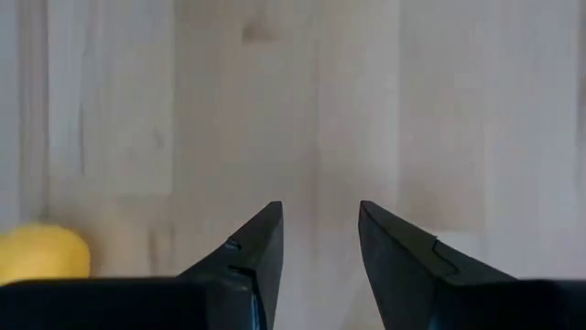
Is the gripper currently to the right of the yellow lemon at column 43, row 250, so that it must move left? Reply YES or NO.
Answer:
YES
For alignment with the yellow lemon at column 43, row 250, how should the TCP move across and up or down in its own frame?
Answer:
left 14.3 centimetres, down 4.3 centimetres
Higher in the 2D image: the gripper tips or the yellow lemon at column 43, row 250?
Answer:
the gripper tips
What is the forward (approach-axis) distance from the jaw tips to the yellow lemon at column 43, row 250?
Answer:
approximately 3.6 centimetres
